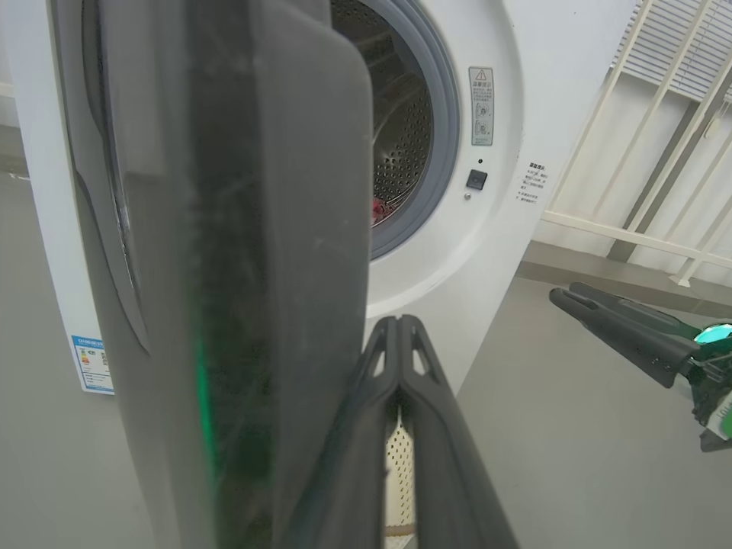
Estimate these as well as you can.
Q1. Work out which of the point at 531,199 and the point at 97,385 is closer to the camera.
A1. The point at 531,199

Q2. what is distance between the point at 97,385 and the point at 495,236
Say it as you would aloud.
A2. Sixty centimetres

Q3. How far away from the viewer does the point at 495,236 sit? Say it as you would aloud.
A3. Forty-six centimetres

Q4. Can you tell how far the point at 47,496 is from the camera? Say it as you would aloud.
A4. Forty-five centimetres

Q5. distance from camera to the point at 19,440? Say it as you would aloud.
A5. Fifty centimetres

